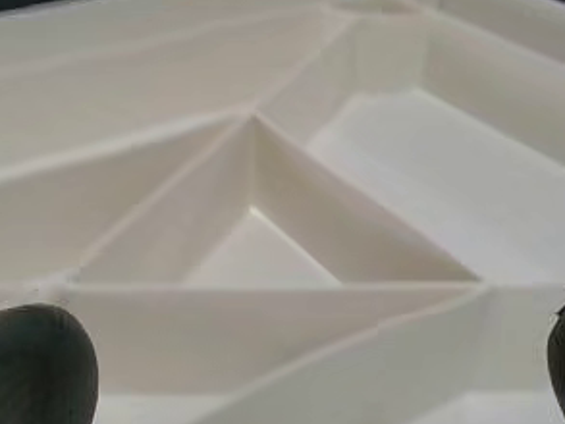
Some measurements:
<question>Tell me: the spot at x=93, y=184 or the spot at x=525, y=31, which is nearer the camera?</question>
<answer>the spot at x=93, y=184</answer>
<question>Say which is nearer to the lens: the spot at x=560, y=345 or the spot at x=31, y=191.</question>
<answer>the spot at x=560, y=345</answer>
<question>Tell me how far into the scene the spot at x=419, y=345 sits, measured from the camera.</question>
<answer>~0.187m</answer>
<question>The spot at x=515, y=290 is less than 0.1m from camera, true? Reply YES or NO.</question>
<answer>NO</answer>
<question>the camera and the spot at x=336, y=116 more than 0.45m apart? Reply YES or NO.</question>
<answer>NO</answer>
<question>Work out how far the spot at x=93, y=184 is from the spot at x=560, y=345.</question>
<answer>~0.182m</answer>
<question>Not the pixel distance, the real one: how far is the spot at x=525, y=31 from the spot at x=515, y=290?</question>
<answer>~0.166m</answer>
